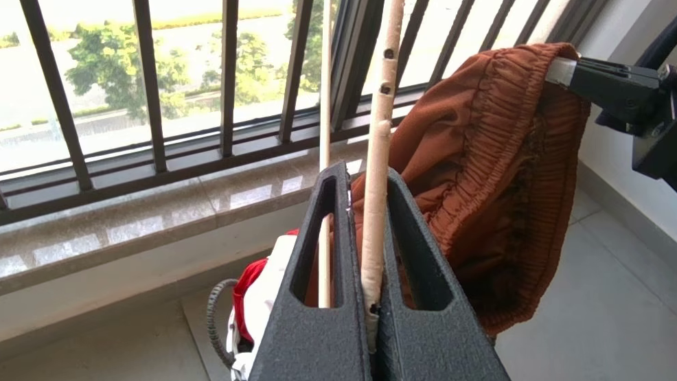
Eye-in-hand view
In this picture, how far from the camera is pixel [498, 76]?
12.9 in.
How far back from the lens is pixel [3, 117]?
24.2 in.
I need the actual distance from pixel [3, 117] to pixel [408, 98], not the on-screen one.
32.7 in.
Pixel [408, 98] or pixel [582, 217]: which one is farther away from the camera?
Pixel [582, 217].
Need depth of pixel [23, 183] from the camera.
28.9 in.
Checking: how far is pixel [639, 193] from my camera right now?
57.2 in.
